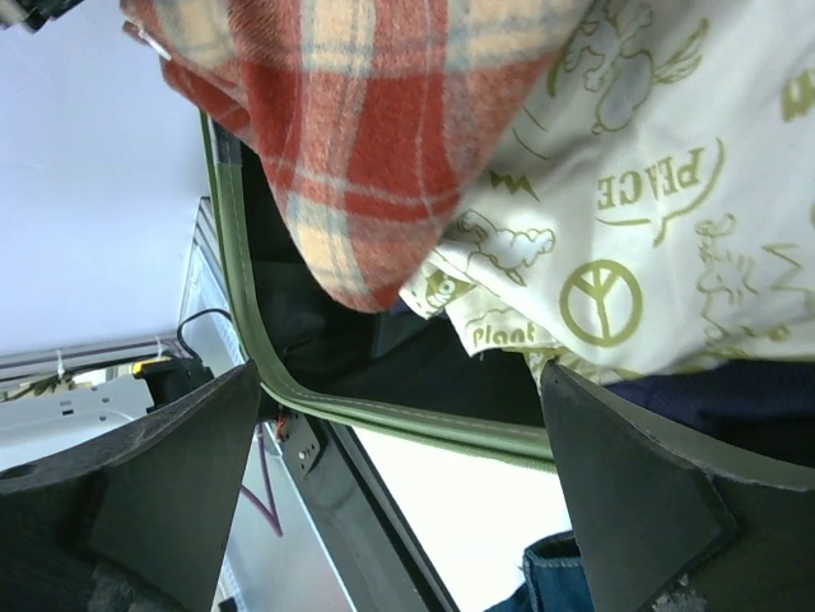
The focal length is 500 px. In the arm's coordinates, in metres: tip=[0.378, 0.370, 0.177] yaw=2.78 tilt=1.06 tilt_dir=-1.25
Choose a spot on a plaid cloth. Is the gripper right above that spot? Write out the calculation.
Plaid cloth: pixel (375, 107)
Where the gripper would land: (560, 338)
Error right in the image ≈ -0.034 m
Error up in the image ≈ 0.088 m
Image right, in the arm's axes = (cos(yaw), sin(yaw)) = (cos(2.78), sin(2.78)) = (-0.935, 0.354)
Image up, in the arm's axes = (-sin(yaw), cos(yaw)) = (-0.354, -0.935)
Move = error right * image right + error up * image up = -0.034 * (-0.935, 0.354) + 0.088 * (-0.354, -0.935) = (0.001, -0.094) m
Target = tip + move = (0.378, 0.370) + (0.001, -0.094) = (0.379, 0.276) m
Distance to move = sqrt(0.001^2 + (-0.094)^2) = 0.094 m
Lined up (within 0.02 m)? 0.094 >= 0.02, so no
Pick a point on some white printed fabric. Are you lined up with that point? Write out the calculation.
White printed fabric: pixel (632, 236)
Where the gripper would land: (560, 338)
Error right in the image ≈ 0.033 m
Error up in the image ≈ 0.042 m
Image right, in the arm's axes = (cos(yaw), sin(yaw)) = (cos(2.78), sin(2.78)) = (-0.935, 0.354)
Image up, in the arm's axes = (-sin(yaw), cos(yaw)) = (-0.354, -0.935)
Move = error right * image right + error up * image up = 0.033 * (-0.935, 0.354) + 0.042 * (-0.354, -0.935) = (-0.046, -0.028) m
Target = tip + move = (0.378, 0.370) + (-0.046, -0.028) = (0.332, 0.342) m
Distance to move = sqrt((-0.046)^2 + (-0.028)^2) = 0.054 m
Lined up (within 0.02 m)? 0.054 >= 0.02, so no
